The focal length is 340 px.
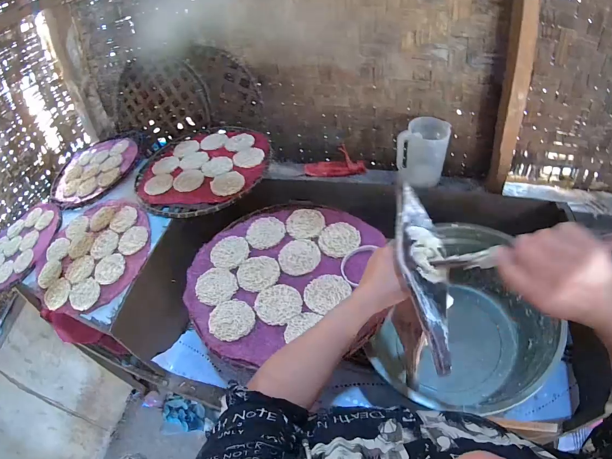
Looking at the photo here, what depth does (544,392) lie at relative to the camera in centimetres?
51.9

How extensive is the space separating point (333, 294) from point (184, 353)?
0.421m

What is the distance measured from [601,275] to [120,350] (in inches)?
36.15

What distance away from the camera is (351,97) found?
0.829 metres

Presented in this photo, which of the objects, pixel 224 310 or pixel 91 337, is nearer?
pixel 224 310

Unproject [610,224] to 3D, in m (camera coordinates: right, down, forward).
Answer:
(0.906, 0.017, 0.695)

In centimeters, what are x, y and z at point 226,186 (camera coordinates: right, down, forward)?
(-18.3, -9.6, 75.4)

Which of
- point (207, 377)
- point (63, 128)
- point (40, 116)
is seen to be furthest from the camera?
point (63, 128)

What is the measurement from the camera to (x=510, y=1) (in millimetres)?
507

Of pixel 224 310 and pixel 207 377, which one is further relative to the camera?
pixel 207 377

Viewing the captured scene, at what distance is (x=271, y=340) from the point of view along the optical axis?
0.527 m

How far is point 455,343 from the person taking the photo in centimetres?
69.4

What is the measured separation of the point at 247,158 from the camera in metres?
0.828

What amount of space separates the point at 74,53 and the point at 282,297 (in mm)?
1171

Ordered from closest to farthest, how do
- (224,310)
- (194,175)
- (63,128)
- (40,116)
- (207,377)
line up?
(224,310) → (207,377) → (194,175) → (40,116) → (63,128)

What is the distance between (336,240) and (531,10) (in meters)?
0.630

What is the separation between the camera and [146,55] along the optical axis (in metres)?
0.899

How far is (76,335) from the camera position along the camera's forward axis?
72.4 cm

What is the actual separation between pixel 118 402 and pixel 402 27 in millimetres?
1834

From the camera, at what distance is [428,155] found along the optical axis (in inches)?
32.42

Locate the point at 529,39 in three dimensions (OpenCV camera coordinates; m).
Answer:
(0.460, -0.387, 0.495)

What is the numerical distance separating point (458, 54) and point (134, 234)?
860 mm

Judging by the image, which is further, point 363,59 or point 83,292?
point 363,59
